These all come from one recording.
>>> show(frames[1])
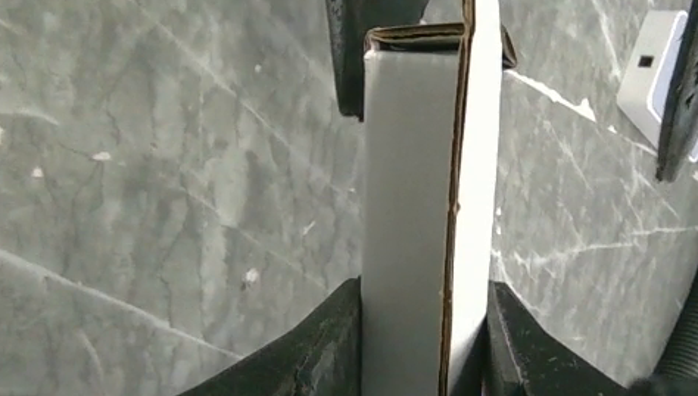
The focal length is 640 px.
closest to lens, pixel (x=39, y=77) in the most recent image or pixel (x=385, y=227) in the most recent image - Pixel (x=385, y=227) in the most recent image.
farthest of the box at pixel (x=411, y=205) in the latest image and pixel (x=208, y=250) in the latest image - Pixel (x=208, y=250) in the latest image.
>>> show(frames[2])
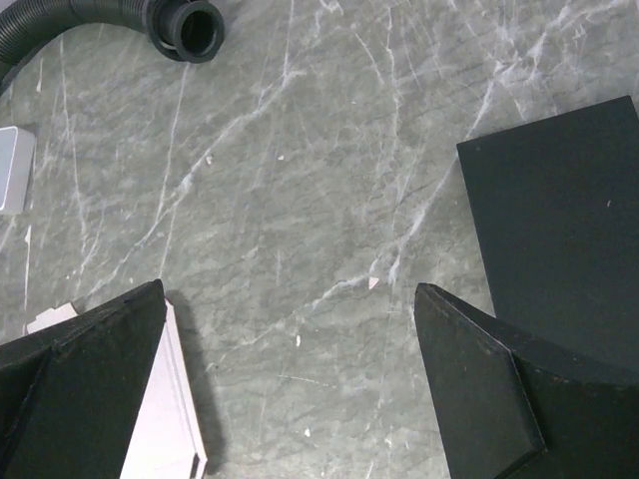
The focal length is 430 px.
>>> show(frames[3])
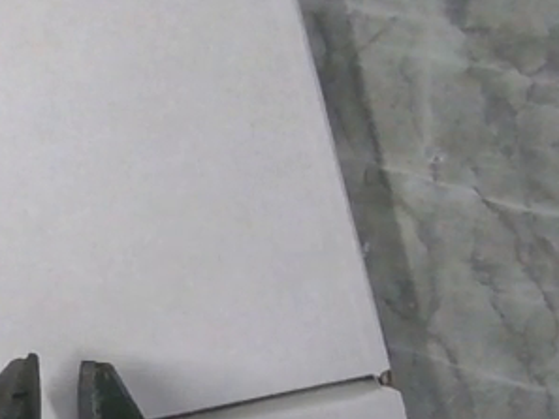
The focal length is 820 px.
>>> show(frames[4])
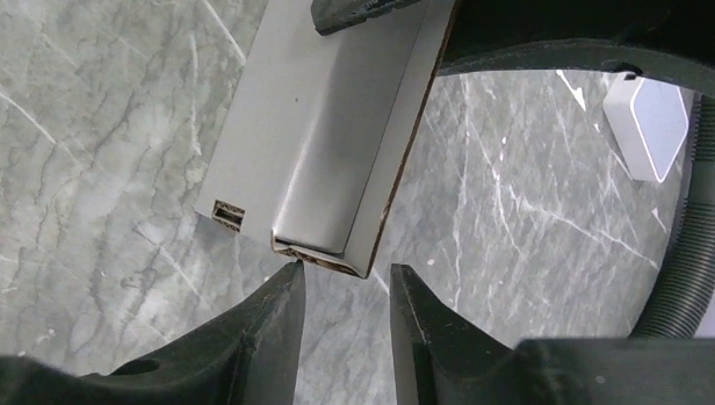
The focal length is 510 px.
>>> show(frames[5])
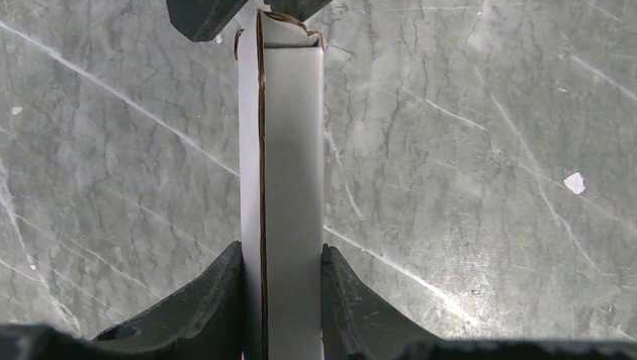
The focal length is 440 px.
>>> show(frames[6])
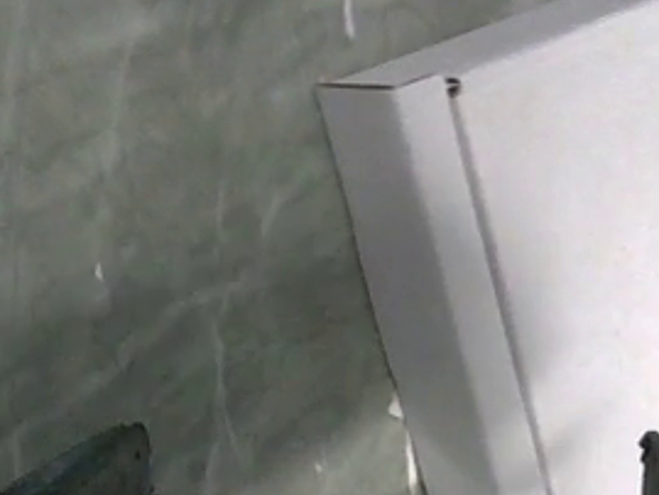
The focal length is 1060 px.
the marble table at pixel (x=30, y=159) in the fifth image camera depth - 0.21 m.
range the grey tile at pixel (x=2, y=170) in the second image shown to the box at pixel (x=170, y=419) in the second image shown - 0.37 m.
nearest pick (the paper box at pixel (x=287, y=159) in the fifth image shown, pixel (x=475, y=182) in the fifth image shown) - The paper box at pixel (x=287, y=159) in the fifth image shown.
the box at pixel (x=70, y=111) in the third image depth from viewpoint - 0.15 m.
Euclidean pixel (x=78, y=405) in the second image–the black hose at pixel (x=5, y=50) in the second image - 0.61 m.
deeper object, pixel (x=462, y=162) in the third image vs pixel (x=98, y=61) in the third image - Pixel (x=462, y=162) in the third image.
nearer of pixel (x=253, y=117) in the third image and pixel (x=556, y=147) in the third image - Pixel (x=253, y=117) in the third image.
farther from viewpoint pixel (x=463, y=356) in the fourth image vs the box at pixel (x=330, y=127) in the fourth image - The box at pixel (x=330, y=127) in the fourth image.
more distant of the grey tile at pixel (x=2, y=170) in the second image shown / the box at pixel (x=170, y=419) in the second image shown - The grey tile.
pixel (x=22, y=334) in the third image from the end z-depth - 0.18 m.
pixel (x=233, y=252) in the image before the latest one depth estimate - 0.13 m.
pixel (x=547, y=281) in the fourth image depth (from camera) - 0.38 m.
